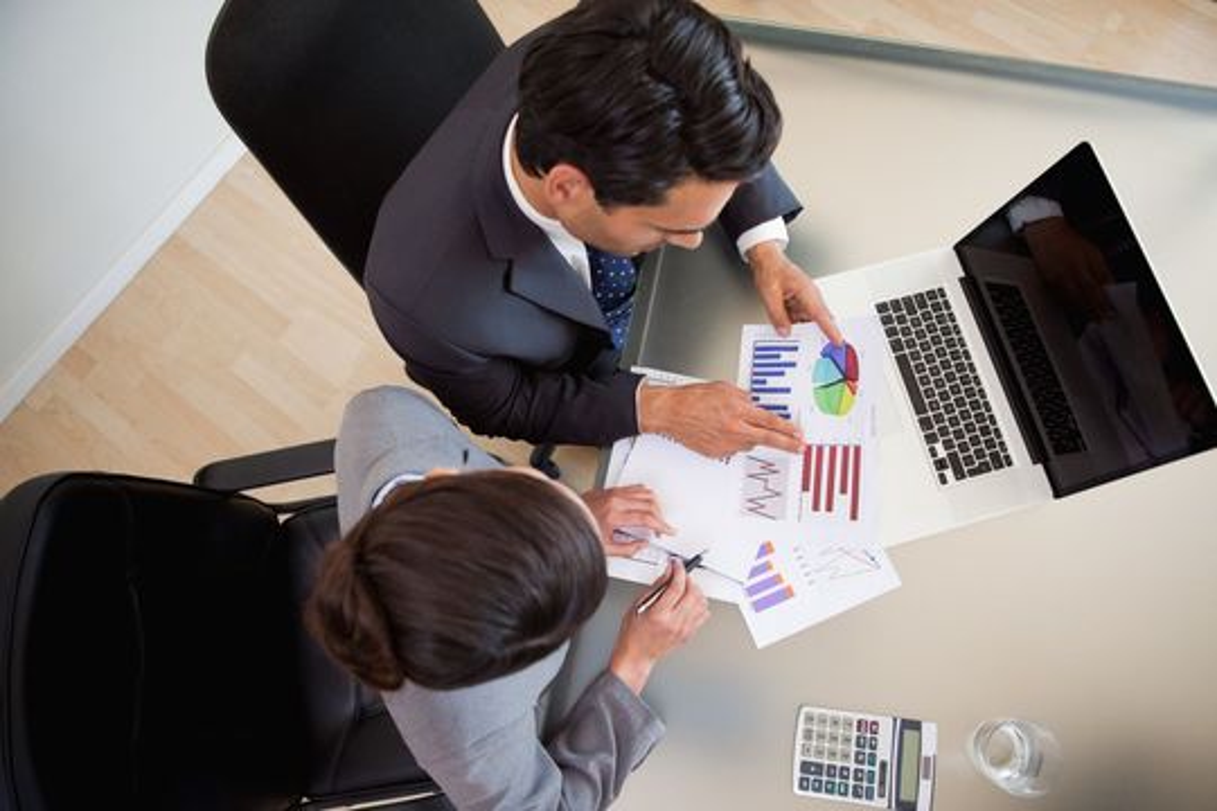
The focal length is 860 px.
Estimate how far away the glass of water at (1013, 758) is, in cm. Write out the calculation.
Edge pixels: (969, 756), (1059, 756)
Real size ≈ 9.8 cm
Apparent size = 1059 − 969 = 90 px
Depth = focal length × real size / apparent size = 860 × 9.8 / 90 = 93.6 cm
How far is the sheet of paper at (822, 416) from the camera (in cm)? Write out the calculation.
Edge pixels: (809, 324), (805, 537)
Real size ≈ 26.7 cm
Apparent size = √((809 − 805)² + (537 − 324)²) = 213 px
Depth = focal length × real size / apparent size = 860 × 26.7 / 213 = 107.8 cm
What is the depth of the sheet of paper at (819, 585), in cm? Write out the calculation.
Edge pixels: (740, 610), (881, 546)
Real size ≈ 18.2 cm
Apparent size = √((881 − 740)² + (610 − 546)²) = 155 px
Depth = focal length × real size / apparent size = 860 × 18.2 / 155 = 101.0 cm
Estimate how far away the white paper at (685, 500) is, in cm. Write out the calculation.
Edge pixels: (635, 438), (742, 581)
Real size ≈ 22.1 cm
Apparent size = √((742 − 635)² + (581 − 438)²) = 179 px
Depth = focal length × real size / apparent size = 860 × 22.1 / 179 = 106.2 cm
